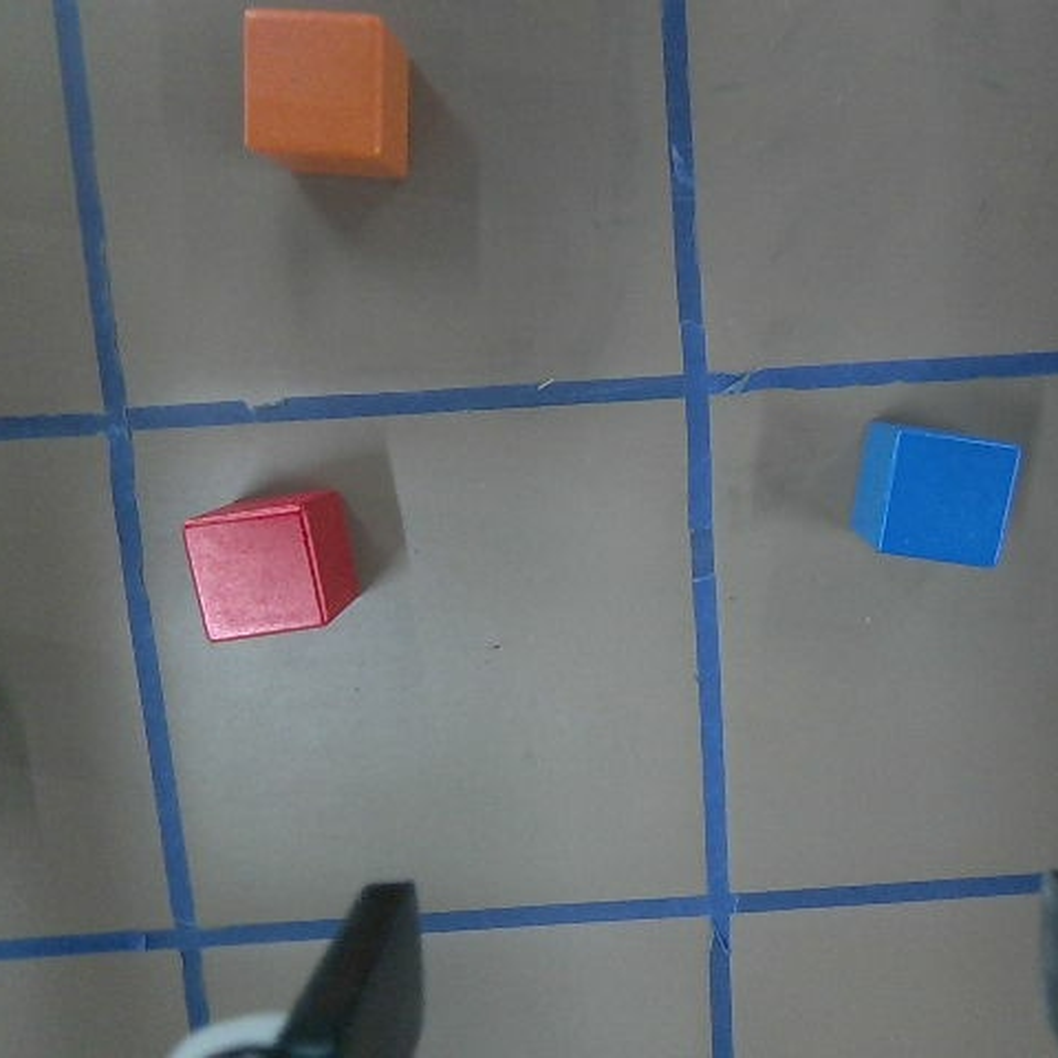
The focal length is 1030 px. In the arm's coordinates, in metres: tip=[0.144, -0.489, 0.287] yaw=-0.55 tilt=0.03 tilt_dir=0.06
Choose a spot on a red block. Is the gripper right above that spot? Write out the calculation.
Red block: at (274, 560)
Spot straight below the gripper: (663, 598)
Gap right in the picture ≈ -0.149 m
Gap up in the picture ≈ 0.026 m
Picture right, in the arm's axes = (cos(yaw), sin(yaw)) = (cos(-0.55), sin(-0.55)) = (0.853, -0.523)
Picture up, in the arm's axes = (-sin(yaw), cos(yaw)) = (0.523, 0.853)
Move = gap right × picture right + gap up × picture up = -0.149 × (0.853, -0.523) + 0.026 × (0.523, 0.853) = (-0.113, 0.100) m
Goal = tip + move = (0.144, -0.489) + (-0.113, 0.100) = (0.031, -0.389) m
Length of the move = √((-0.113)² + 0.100²) = 0.151 m
Lined up (within 0.02 m)? 0.151 ≥ 0.02, so no
